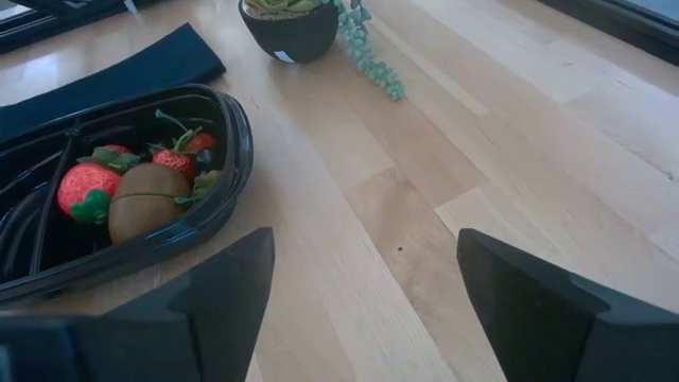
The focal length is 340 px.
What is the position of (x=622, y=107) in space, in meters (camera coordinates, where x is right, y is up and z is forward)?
(0.216, 0.063, 0.260)

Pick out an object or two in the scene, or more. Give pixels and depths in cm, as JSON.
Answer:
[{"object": "brown kiwi", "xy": [149, 204], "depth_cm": 22.9}]

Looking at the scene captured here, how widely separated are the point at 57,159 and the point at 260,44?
20.3 cm

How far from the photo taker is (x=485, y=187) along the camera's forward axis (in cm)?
23.9

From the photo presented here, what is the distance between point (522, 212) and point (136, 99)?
30.4 centimetres

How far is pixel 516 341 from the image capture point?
0.076m

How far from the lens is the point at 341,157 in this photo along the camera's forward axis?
0.277 meters

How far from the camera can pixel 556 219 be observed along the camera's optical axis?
0.217 metres

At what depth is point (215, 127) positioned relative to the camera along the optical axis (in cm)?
28.9

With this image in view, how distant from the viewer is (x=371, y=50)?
352mm

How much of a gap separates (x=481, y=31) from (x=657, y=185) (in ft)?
0.678

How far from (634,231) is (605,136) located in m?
0.079

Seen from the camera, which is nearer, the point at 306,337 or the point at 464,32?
the point at 306,337

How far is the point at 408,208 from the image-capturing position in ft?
0.784

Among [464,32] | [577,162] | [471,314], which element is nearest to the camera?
[471,314]

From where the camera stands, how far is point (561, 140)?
0.824 ft

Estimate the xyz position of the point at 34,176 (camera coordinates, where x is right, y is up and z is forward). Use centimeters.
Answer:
(-24.9, 1.2, 28.1)

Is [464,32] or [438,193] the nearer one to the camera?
[438,193]
